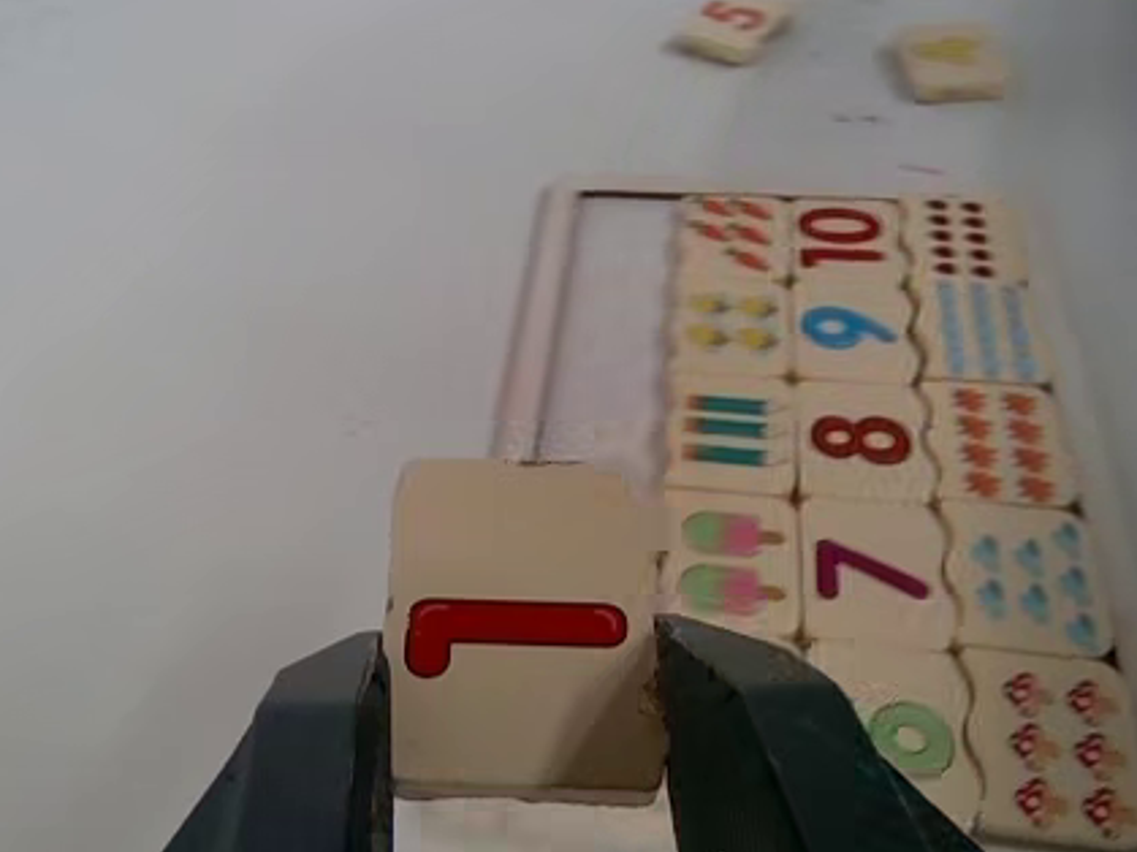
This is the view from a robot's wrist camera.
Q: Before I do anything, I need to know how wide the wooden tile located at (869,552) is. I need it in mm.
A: approx. 26 mm
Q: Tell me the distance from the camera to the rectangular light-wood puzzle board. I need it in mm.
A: approx. 241 mm
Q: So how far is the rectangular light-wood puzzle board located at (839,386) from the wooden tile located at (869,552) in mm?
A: approx. 48 mm
